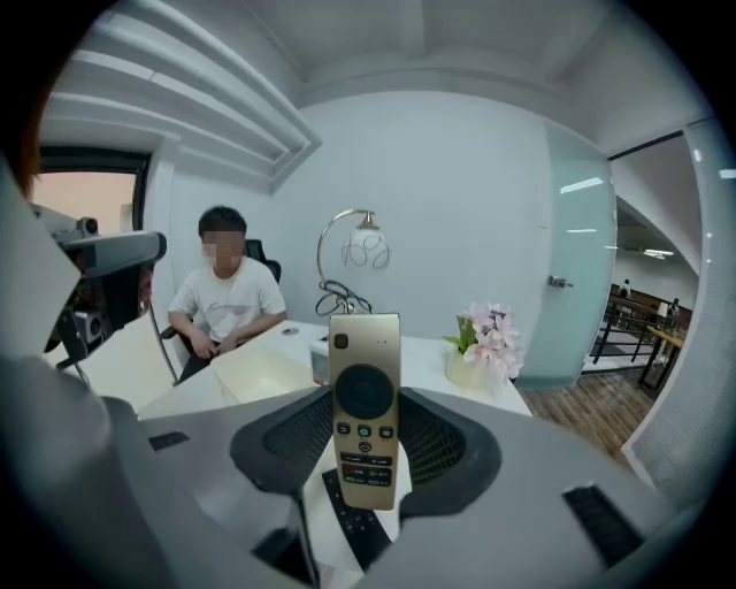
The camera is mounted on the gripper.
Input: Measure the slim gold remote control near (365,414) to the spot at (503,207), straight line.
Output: 58.0 in.
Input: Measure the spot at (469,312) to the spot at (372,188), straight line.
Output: 45.9 in.
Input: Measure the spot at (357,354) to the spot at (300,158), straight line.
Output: 69.7 in.
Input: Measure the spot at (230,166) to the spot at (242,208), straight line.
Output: 13.7 in.
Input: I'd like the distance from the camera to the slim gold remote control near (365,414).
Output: 3.8 in.
